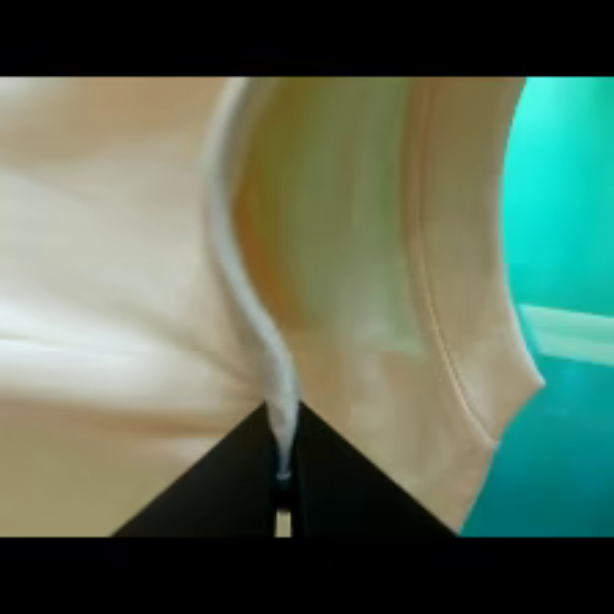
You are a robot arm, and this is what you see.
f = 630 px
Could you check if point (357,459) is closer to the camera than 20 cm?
Yes
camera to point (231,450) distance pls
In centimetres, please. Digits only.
12.9
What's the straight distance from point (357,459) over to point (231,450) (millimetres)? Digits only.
26
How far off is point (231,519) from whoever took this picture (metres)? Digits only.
0.102
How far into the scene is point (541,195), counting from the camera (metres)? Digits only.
0.187
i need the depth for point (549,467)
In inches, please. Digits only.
8.7
